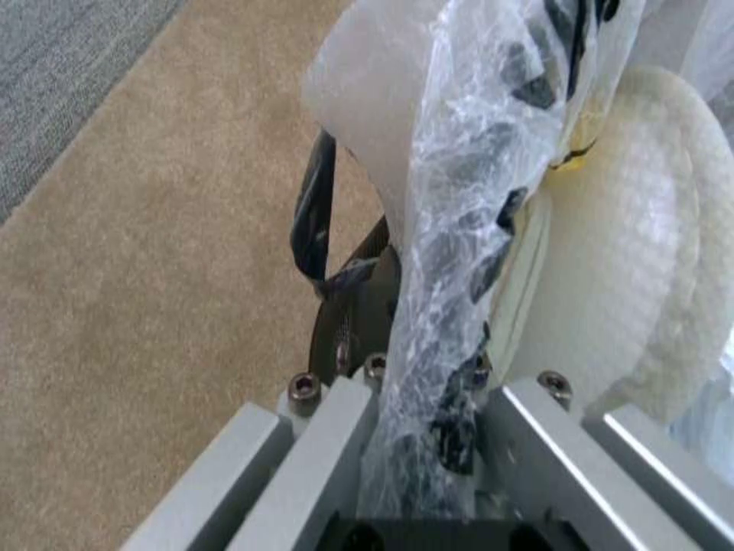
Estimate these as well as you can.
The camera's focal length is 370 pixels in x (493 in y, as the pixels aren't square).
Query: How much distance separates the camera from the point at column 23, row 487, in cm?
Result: 31.1 cm
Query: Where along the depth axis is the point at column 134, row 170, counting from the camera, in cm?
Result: 45.9 cm
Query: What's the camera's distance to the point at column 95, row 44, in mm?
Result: 530 mm
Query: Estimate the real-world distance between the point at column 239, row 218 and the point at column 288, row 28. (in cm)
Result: 32.7 cm
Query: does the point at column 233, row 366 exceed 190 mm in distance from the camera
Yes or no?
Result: Yes
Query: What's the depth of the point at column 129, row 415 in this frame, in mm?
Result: 354 mm
